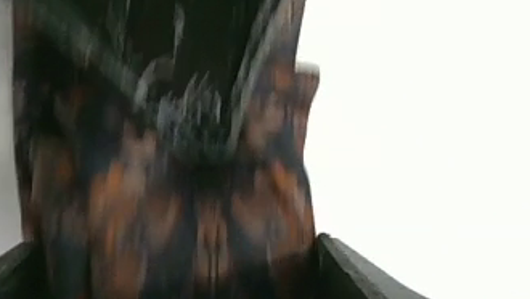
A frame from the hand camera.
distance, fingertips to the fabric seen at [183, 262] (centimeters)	2.3
